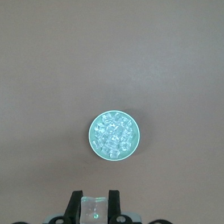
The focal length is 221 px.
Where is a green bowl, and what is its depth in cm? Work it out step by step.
Pixel: (114, 135)
Opposite edges: (89, 135), (140, 135)
Span in pixels = 140 - 89 = 51 px
True span ≈ 13.4 cm
Depth = focal length * true span / span in pixels = 221 * 13.4 / 51 = 58.1 cm
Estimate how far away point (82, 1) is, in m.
0.588
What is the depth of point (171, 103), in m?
0.612
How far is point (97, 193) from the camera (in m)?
0.652
